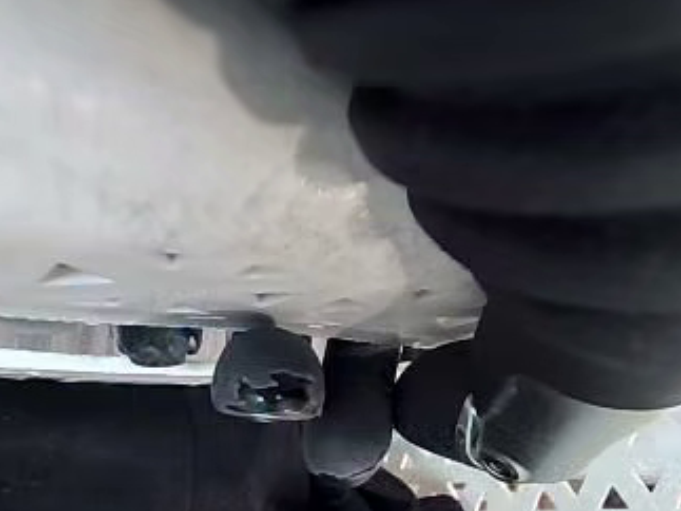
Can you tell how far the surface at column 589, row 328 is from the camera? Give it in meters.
0.075 m
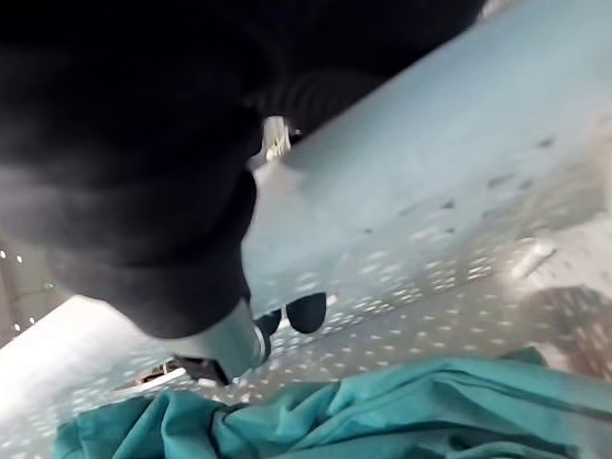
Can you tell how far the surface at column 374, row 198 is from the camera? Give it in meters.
0.077 m
